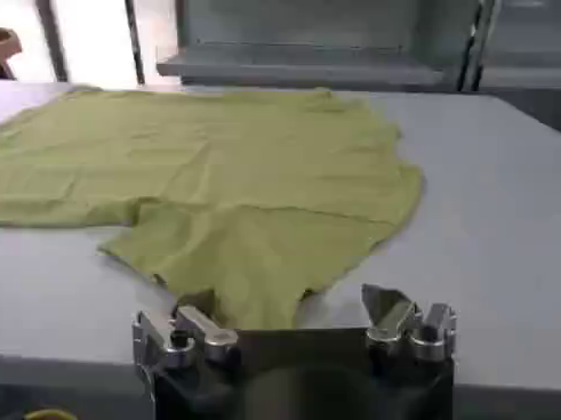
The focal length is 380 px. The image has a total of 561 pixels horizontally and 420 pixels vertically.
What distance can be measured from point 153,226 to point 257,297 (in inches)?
4.42

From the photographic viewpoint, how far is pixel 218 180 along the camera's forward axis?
36.4cm

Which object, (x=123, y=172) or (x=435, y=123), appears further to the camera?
(x=435, y=123)

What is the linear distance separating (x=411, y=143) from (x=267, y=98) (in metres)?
0.261

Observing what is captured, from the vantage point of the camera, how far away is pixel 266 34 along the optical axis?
1.496m

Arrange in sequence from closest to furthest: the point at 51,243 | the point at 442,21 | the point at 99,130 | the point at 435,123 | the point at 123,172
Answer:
the point at 51,243 → the point at 123,172 → the point at 99,130 → the point at 435,123 → the point at 442,21

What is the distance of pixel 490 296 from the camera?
232mm

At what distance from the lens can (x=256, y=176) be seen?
37.2 cm

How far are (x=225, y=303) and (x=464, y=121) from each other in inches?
18.87

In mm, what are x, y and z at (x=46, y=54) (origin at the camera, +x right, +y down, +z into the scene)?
(-1133, -752, 1829)

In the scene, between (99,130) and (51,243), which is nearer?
(51,243)

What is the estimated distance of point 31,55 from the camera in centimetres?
185.1

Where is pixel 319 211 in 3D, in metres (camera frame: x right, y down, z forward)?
(0.032, 0.002, 0.314)

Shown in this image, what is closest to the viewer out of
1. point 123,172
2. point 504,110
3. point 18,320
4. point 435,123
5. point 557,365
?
point 557,365

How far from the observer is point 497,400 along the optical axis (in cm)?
18.2

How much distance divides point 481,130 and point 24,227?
53.6cm

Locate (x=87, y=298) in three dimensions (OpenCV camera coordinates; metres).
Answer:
(-0.116, 0.053, 0.225)

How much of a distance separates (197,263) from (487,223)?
0.232m

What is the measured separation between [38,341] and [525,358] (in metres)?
0.255

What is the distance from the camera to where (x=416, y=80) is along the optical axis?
119.1 centimetres

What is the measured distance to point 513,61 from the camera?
147.9 centimetres

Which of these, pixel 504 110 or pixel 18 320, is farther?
pixel 504 110

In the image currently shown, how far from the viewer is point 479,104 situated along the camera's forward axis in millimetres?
633
